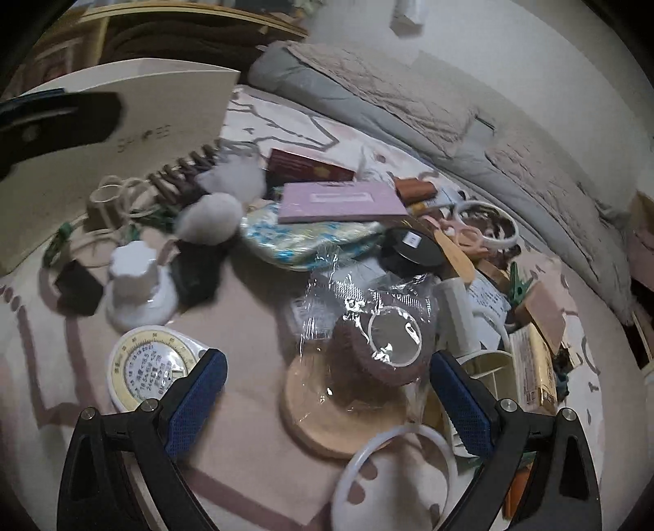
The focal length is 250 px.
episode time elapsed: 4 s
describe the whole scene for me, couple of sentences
A cluttered pile of small household items sits on a patterned bedspread, including a clear plastic packet, a round wooden piece, a purple-pink rectangular item and a round tin or dial with a printed face. Two black gripper fingers with blue pads reach in from the bottom. Rumpled grey and beige bedding and a pale wall are behind the pile.

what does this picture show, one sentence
An open gripper with blue pads is over a messy heap of small objects on a bed.

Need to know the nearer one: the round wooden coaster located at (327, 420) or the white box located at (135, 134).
round wooden coaster

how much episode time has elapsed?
4 s

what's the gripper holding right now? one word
Nothing

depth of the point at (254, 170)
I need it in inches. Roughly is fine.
6

